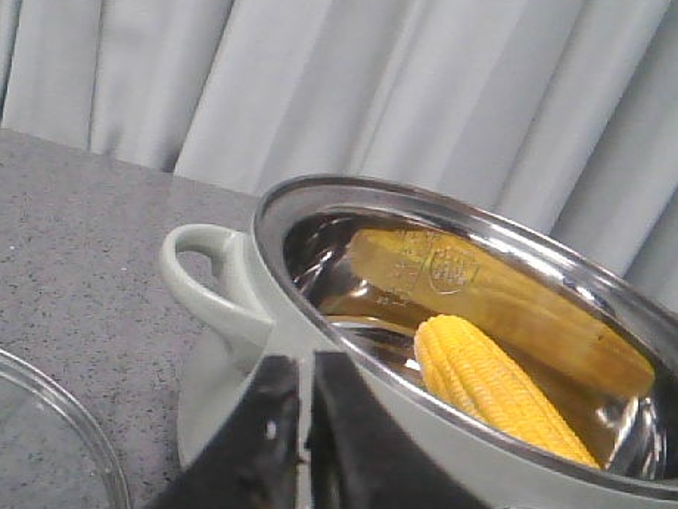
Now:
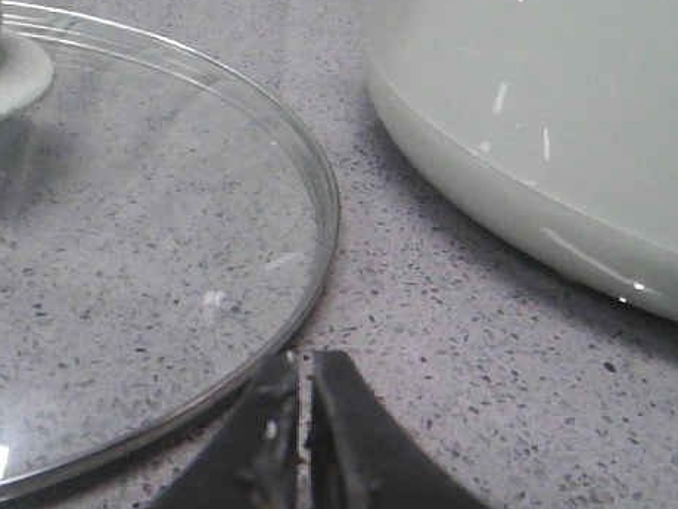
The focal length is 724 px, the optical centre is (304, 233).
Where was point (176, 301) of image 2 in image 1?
out of view
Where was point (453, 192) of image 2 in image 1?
out of view
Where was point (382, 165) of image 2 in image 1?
hidden
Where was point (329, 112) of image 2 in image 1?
[149, 432]
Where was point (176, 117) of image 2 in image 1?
[16, 443]
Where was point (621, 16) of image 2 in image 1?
hidden
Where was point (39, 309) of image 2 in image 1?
out of view
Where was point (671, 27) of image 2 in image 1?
hidden
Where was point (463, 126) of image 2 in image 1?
out of view
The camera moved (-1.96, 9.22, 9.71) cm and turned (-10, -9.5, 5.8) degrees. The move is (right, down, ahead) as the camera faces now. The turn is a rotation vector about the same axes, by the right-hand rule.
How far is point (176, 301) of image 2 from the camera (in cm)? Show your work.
In image 1: out of view, so can't triangulate
Depth ~ 19.7 cm
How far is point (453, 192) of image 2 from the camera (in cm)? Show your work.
In image 1: out of view, so can't triangulate
Depth ~ 22.3 cm
